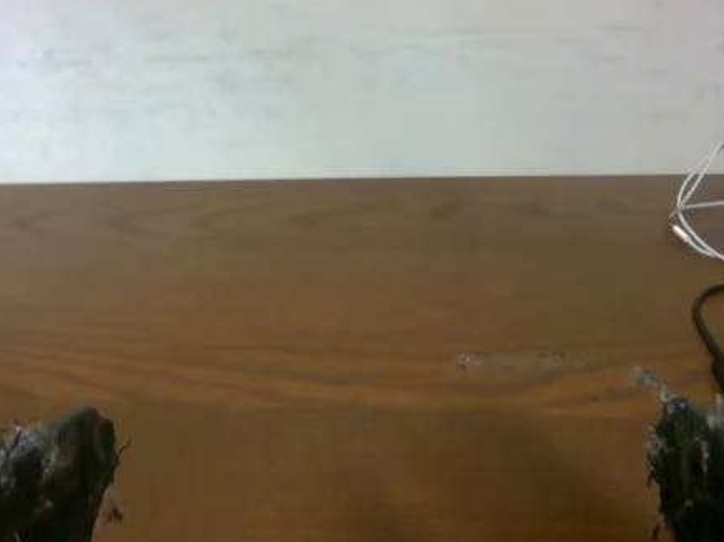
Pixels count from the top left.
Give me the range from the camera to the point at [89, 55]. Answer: 22.7 in
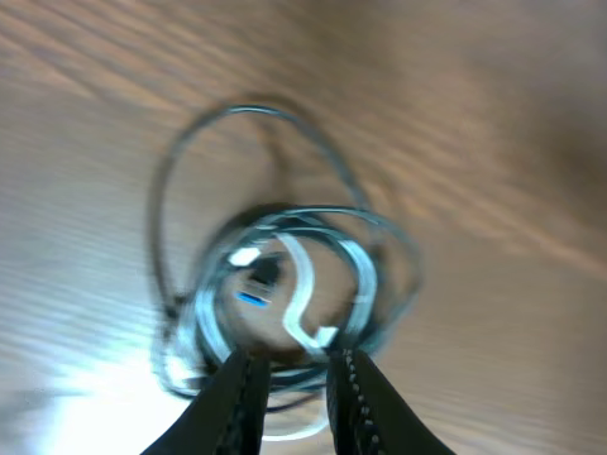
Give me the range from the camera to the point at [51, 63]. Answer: 10.0 in
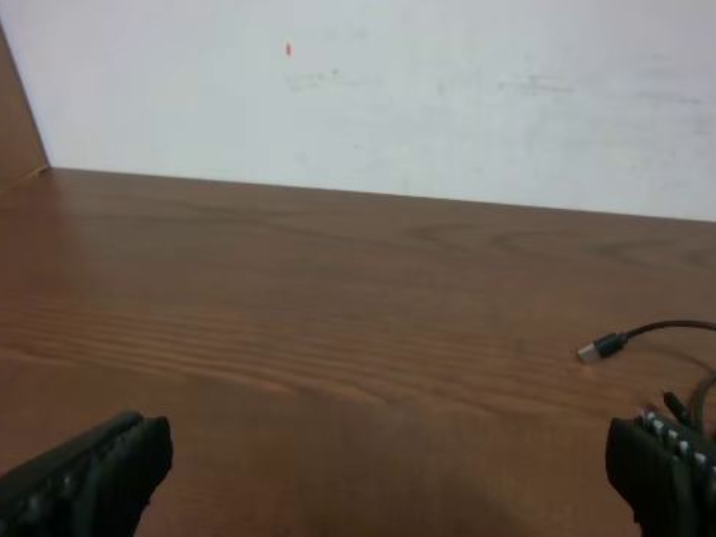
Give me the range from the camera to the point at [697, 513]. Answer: 2.6 in
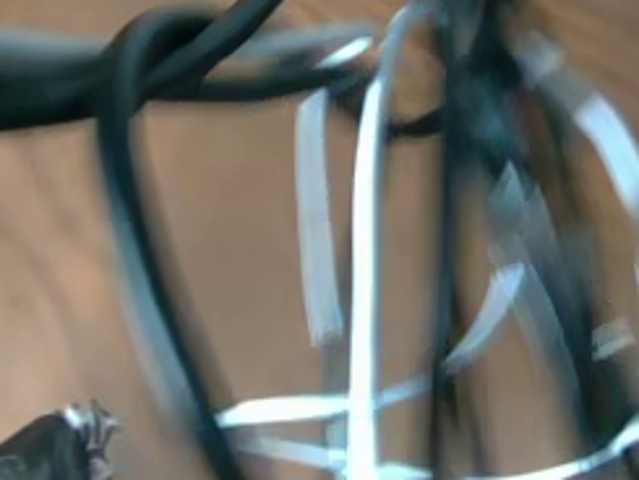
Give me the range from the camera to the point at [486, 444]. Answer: 13.2 in
